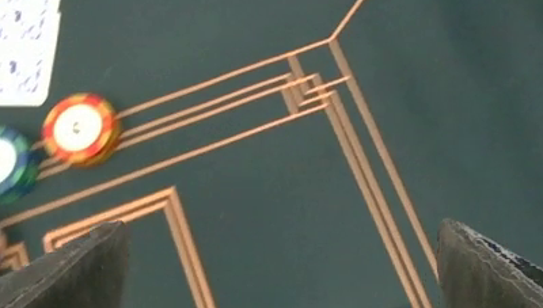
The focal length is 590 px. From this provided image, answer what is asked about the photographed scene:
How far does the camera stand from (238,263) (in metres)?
0.326

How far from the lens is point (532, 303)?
0.304 feet

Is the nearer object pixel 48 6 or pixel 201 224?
pixel 201 224

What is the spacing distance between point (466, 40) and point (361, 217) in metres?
0.130

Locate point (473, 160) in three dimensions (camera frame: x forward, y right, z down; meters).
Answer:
(0.336, 0.116, 0.004)

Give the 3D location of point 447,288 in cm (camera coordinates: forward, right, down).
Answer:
(14.4, 4.4, 3.3)

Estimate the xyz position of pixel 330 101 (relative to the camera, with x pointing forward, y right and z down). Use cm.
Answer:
(35.4, 3.6, -3.2)

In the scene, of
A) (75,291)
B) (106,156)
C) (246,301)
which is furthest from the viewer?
(106,156)

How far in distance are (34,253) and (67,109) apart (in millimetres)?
84

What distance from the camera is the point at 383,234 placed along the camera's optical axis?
32.7 centimetres

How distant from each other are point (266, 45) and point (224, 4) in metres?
0.040

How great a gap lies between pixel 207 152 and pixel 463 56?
166 mm

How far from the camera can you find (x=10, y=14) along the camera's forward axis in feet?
1.265

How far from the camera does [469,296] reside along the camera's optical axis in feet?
0.410

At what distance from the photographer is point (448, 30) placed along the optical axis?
14.30 inches

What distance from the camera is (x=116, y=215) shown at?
1.113ft

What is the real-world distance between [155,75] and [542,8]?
9.59 inches

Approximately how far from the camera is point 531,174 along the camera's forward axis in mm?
332

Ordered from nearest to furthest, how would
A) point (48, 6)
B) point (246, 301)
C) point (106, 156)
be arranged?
point (246, 301) < point (106, 156) < point (48, 6)

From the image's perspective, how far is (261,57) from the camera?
0.366 m

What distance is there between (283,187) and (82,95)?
12.9cm

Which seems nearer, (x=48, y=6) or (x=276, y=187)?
(x=276, y=187)

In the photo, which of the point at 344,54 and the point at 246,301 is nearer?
the point at 246,301
